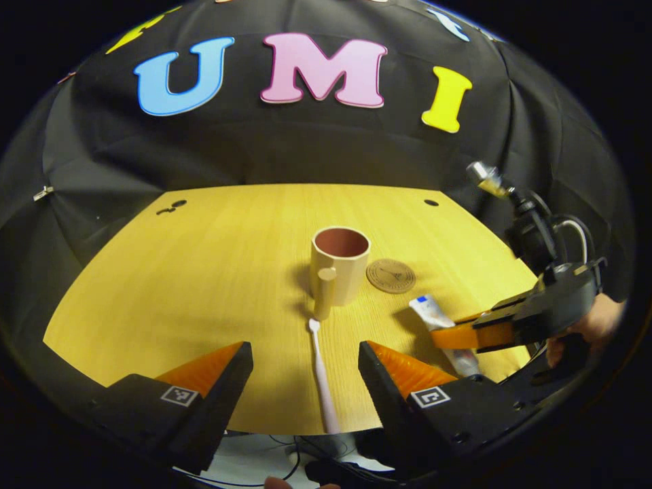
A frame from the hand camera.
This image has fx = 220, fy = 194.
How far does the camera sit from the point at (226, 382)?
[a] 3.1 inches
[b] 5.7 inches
[a]
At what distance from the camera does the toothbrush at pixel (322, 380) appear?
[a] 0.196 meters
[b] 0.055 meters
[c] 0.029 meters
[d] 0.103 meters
[a]
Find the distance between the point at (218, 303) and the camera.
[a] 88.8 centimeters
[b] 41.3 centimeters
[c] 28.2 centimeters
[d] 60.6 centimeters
[c]
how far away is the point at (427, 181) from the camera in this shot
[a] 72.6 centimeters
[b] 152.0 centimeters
[a]
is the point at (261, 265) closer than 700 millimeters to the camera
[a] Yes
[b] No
[a]
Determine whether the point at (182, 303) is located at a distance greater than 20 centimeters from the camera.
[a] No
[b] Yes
[b]
